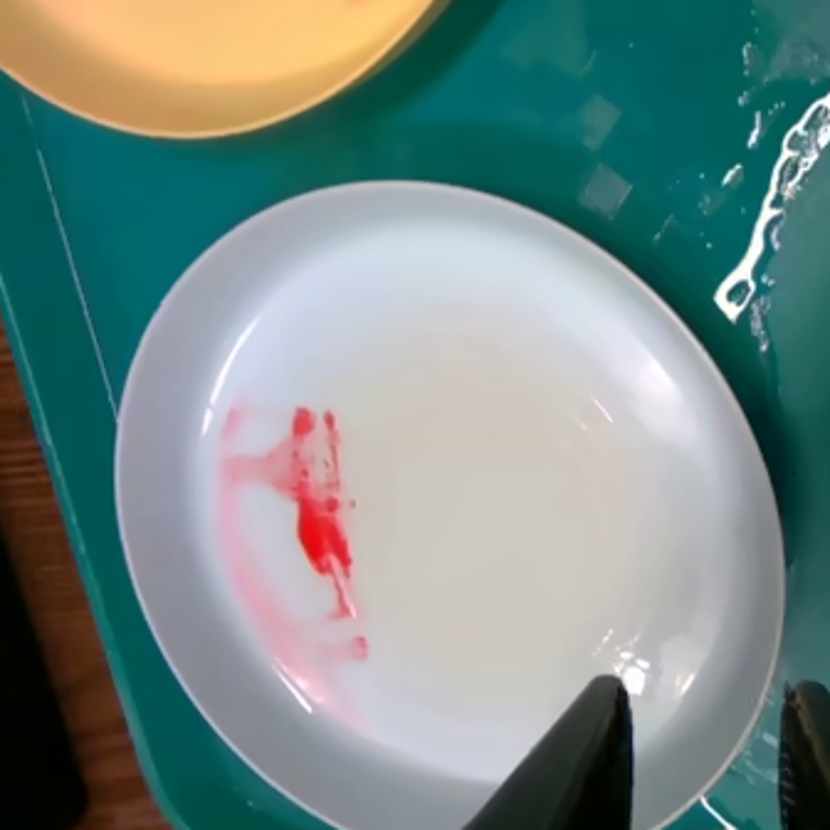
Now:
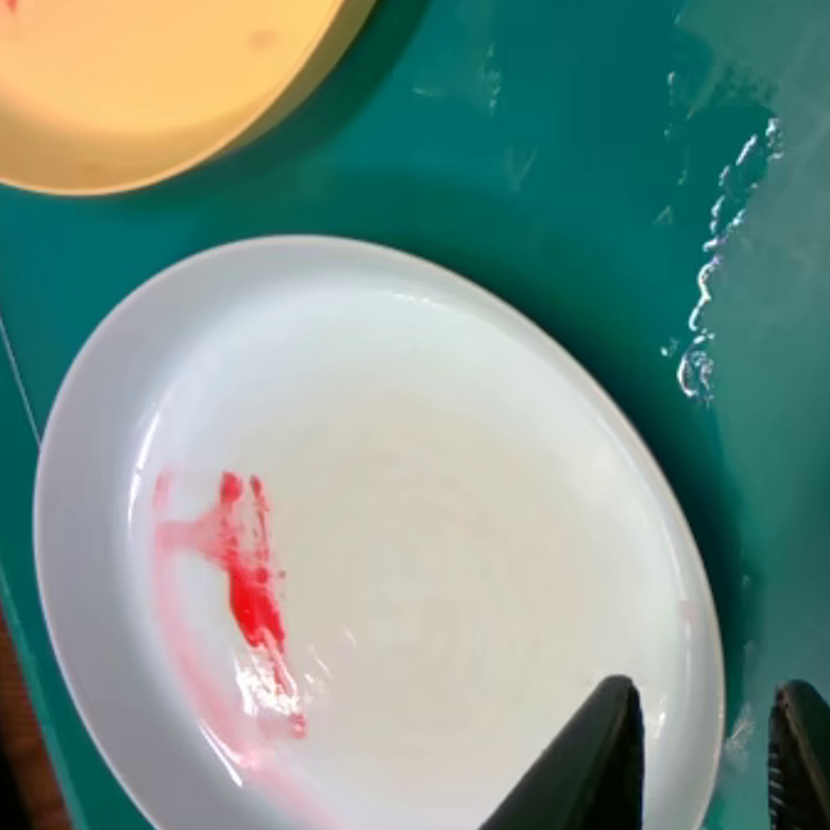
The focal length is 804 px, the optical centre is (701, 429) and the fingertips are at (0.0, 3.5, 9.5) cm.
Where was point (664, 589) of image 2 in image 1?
[724, 511]
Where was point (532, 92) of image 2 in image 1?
[617, 59]
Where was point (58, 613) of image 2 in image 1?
[135, 547]
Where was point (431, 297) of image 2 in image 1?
[514, 240]
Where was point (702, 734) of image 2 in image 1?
[755, 645]
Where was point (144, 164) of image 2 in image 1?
[242, 111]
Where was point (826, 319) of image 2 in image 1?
out of view
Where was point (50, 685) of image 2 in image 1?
[120, 615]
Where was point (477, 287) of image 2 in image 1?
[565, 227]
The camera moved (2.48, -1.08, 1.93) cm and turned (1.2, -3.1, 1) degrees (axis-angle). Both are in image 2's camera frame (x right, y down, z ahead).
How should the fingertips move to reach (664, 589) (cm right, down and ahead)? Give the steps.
Match in image 1: (724, 511)
Lens distortion: small
With the camera's turn undone = (724, 511) rotated by (-1.2, 3.1, -1) degrees = (769, 528)
Parallax in x = 769 - 664 = 105 px
Pixels from centre = 769 - 701 = 68 px
Depth = (focal length * move right - pixels from centre * move ahead) / parallax = (804 * 2.48 - 68 * 1.93) / 105 = (1993.92 - 131.24) / 105 = 1862.68 / 105 = 17.7 cm
Right of the camera = (x - centre x) * depth / focal length = (664 - 701) * 17.7 / 804 = -0.8 cm
Down from the camera = (y - centre y) * depth / focal length = (589 - 429) * 17.7 / 804 = 3.5 cm
From the fingertips = (right, down, depth) - fingertips = (-0.8, 3.5, 17.7) - (0.0, 3.5, 9.5) = (-0.8, 0.0, 8.2) cm
Would the fingertips close on that exact spot? no
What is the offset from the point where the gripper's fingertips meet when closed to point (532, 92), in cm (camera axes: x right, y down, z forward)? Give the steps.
Match in image 1: (617, 59)
Lens distortion: small
With the camera's turn undone = (617, 59) rotated by (-1.2, 3.1, -1) degrees = (655, 82)
Parallax in x = 655 - 532 = 123 px
Pixels from centre = 655 - 701 = -46 px
Depth = (focal length * move right - pixels from centre * move ahead) / parallax = (804 * 2.48 - (-46) * 1.93) / 123 = (1993.92 - (-88.78)) / 123 = 2082.7 / 123 = 16.9 cm
Right of the camera = (x - centre x) * depth / focal length = (532 - 701) * 16.9 / 804 = -3.6 cm
Down from the camera = (y - centre y) * depth / focal length = (92 - 429) * 16.9 / 804 = -7.1 cm
From the fingertips = (right, down, depth) - fingertips = (-3.6, -7.1, 16.9) - (0.0, 3.5, 9.5) = (-3.6, -10.6, 7.4) cm
Would the fingertips close on that exact spot? no
